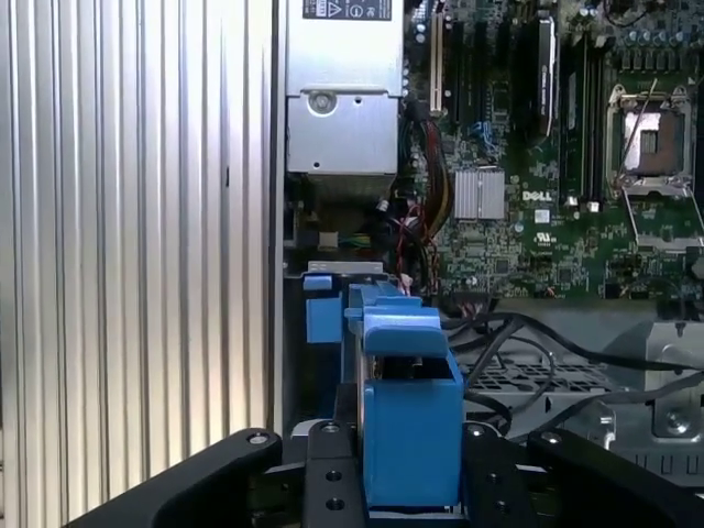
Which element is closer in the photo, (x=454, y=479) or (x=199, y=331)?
(x=454, y=479)

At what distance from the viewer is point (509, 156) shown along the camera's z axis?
1.278ft

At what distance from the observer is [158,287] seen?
0.408m

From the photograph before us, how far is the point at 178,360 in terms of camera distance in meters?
0.411

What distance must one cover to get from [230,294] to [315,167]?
207 mm

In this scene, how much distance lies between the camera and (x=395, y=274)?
1.116ft

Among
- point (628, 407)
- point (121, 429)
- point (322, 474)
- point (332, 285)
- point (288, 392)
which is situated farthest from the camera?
point (121, 429)

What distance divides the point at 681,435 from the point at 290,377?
11.37 inches

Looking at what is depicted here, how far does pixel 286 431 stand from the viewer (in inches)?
10.50

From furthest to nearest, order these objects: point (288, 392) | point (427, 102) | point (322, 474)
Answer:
point (427, 102) → point (288, 392) → point (322, 474)

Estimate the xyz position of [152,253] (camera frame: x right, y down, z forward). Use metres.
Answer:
(-0.187, -0.015, 0.407)

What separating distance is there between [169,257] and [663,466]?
1.442 feet

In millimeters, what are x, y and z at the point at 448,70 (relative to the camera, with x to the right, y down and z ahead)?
(87, -177, 386)

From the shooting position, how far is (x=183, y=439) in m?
0.413

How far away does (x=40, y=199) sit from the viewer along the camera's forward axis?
404mm

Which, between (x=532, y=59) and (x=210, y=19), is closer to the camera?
(x=532, y=59)

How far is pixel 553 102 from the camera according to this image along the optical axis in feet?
1.051

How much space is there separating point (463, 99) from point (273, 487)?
1.208 ft

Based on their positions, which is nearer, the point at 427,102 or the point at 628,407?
the point at 628,407

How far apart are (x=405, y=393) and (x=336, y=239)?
21.9 cm

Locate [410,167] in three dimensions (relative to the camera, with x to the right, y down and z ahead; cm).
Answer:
(5.3, -9.1, 38.7)

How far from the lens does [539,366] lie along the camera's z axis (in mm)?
390
